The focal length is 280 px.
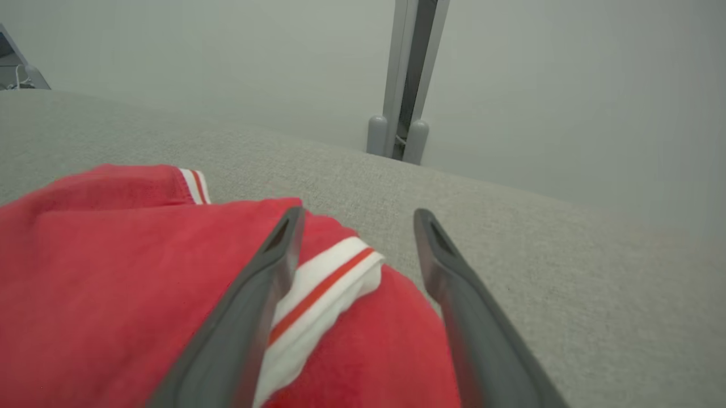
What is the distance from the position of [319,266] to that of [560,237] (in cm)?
20.3

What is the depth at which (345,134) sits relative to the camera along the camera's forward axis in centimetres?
61.5

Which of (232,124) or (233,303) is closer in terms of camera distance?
(233,303)

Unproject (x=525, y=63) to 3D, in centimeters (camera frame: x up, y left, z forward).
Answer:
(26.2, -26.2, 44.3)

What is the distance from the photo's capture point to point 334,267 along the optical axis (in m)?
0.107

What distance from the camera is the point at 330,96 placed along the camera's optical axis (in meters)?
0.563

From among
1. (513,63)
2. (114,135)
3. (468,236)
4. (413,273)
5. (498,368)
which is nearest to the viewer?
(498,368)

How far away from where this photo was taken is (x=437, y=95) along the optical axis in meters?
0.519

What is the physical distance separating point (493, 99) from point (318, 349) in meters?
0.538

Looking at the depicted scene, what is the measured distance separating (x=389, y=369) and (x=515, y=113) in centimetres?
54.1

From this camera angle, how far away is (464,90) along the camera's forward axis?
50.0 cm

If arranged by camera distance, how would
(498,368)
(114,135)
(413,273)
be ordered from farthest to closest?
(114,135), (413,273), (498,368)

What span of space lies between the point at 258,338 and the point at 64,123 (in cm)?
39.7

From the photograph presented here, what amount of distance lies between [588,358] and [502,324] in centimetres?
13.5

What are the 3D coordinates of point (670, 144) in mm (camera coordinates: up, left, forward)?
(139, -530, 454)

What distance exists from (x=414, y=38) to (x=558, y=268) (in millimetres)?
462

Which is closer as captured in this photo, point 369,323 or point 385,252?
point 369,323

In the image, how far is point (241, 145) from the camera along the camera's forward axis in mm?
276

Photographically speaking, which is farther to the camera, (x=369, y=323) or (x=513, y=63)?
(x=513, y=63)

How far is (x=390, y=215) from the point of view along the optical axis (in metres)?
0.217

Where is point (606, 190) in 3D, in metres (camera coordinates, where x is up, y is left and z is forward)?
(0.068, -0.486, 0.544)

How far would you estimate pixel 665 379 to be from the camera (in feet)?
0.469

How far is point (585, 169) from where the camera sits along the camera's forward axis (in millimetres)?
530
